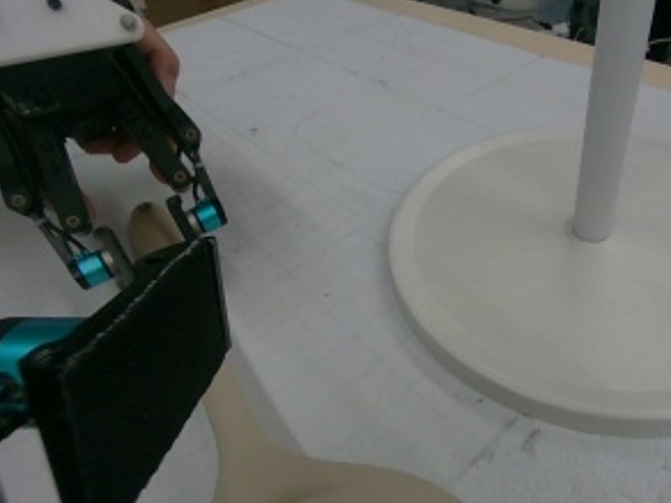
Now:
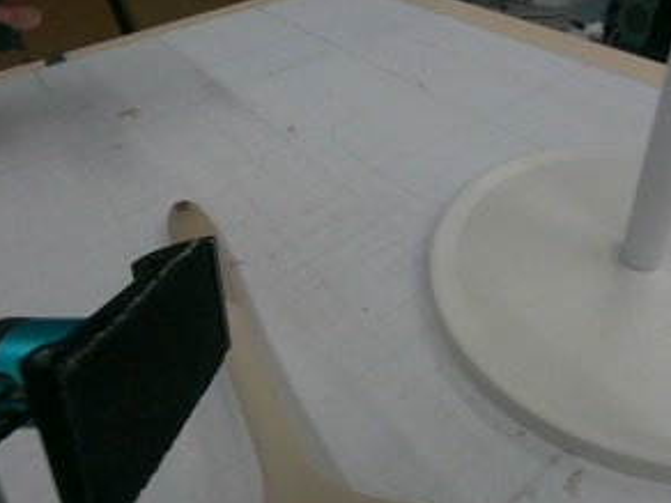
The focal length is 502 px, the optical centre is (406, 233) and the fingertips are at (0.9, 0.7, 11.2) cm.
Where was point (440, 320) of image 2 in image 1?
[399, 300]
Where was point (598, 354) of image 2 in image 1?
[552, 322]
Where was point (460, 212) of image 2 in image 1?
[419, 197]
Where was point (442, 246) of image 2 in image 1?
[401, 230]
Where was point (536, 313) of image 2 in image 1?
[492, 287]
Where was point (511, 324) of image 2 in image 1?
[468, 299]
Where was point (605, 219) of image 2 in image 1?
[558, 196]
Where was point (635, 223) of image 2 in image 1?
[582, 197]
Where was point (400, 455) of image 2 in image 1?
[362, 430]
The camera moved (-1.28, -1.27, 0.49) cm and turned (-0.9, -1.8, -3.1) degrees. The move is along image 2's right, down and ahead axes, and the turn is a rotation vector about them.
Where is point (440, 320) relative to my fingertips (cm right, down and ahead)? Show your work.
Same point in image 1: (399, 300)
Lens distortion: small
Without the rotation = (399, 300) rotated by (0.9, 1.8, 3.1) degrees = (411, 292)
Shift in x = 411 - 440 = -29 px
Pixels from centre = 411 - 406 = 5 px
Depth = (focal length * move right - pixels from centre * move ahead) / shift = (502 * (-1.28) - 5 * 0.49) / (-29) = (-642.56 - 2.45) / (-29) = -645.01 / (-29) = 22.2 cm
Right of the camera = (x - centre x) * depth / focal length = (440 - 406) * 22.2 / 502 = 1.5 cm
Down from the camera = (y - centre y) * depth / focal length = (320 - 233) * 22.2 / 502 = 3.8 cm
Offset = (right, down, depth) - fingertips = (1.5, 3.8, 22.2) - (0.9, 0.7, 11.2) = (0.6, 3.1, 11.0) cm
Between the fingers? no
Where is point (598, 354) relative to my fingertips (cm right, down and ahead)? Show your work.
Same point in image 1: (552, 322)
Lens distortion: small
Without the rotation = (552, 322) rotated by (0.9, 1.8, 3.1) degrees = (564, 323)
Shift in x = 564 - 598 = -34 px
Pixels from centre = 564 - 406 = 158 px
Depth = (focal length * move right - pixels from centre * move ahead) / shift = (502 * (-1.28) - 158 * 0.49) / (-34) = (-642.56 - 77.42) / (-34) = -719.98 / (-34) = 21.2 cm
Right of the camera = (x - centre x) * depth / focal length = (598 - 406) * 21.2 / 502 = 8.1 cm
Down from the camera = (y - centre y) * depth / focal length = (354 - 233) * 21.2 / 502 = 5.1 cm
Offset = (right, down, depth) - fingertips = (8.1, 5.1, 21.2) - (0.9, 0.7, 11.2) = (7.2, 4.4, 10.0) cm
Between the fingers? no
